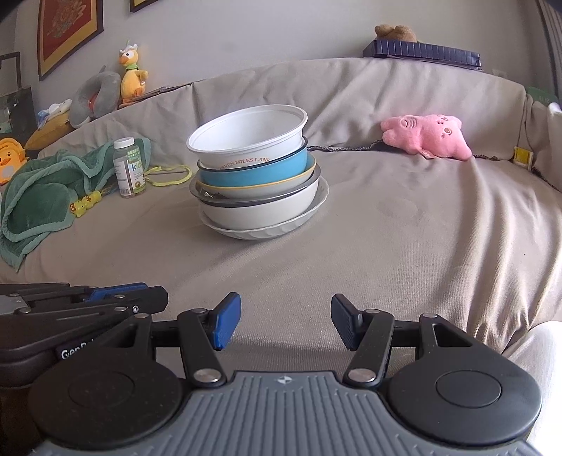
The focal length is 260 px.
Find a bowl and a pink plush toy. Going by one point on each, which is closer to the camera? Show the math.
Bowl: pixel (287, 167), depth ≈ 28.6 cm
Pink plush toy: pixel (434, 135), depth ≈ 53.5 cm
Depths: 28.6 < 53.5
Closer to the camera: bowl
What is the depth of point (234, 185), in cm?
28.6
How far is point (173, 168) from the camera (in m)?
0.79
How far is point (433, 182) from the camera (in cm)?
41.2
